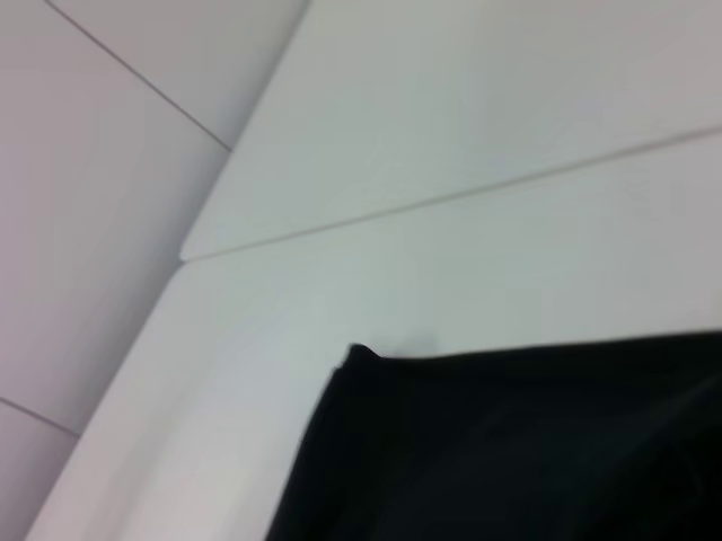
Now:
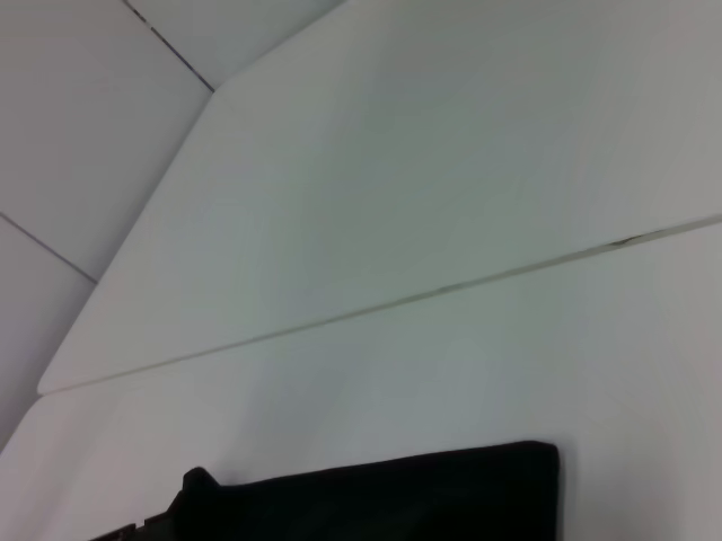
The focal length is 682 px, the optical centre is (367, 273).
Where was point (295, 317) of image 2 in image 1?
[468, 179]
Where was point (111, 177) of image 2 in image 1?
[243, 38]
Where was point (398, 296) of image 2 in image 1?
[609, 152]
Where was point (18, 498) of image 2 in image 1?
[172, 358]
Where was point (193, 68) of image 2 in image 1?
out of view
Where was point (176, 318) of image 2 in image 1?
[324, 184]
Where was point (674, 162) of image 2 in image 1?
out of view
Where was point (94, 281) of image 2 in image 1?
[228, 148]
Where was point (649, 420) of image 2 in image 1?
out of view
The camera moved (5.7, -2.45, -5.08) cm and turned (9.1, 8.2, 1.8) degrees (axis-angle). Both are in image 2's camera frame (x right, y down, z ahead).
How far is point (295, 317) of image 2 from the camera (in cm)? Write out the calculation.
Match in image 1: (468, 179)
Lens distortion: small
Without the rotation = (468, 179) rotated by (-9.1, -8.2, -1.8) degrees = (368, 287)
Shift in x = 368 - 295 = 73 px
Pixels from centre = 368 - 367 = 1 px
Depth = (focal length · move right - pixels from centre · move ahead) / shift = (682 · 5.7 - 1 · (-5.08)) / 73 = (3887.4 - (-5.08)) / 73 = 3892.48 / 73 = 53.3 cm
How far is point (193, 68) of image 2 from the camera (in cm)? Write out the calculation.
Match in image 1: out of view, so can't triangulate
Depth by eye ≈ 109.8 cm
